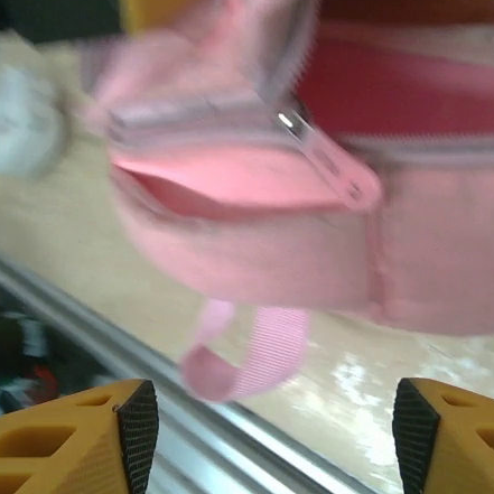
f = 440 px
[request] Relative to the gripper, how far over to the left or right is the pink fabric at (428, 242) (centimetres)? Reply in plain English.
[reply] The off-center distance of the pink fabric at (428, 242) from the gripper centerline is 4.2 centimetres right.
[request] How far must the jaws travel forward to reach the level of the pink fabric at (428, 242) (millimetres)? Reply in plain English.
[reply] Counting only the direction the gripper points, the pink fabric at (428, 242) is ahead of the jaw tips by 44 millimetres.
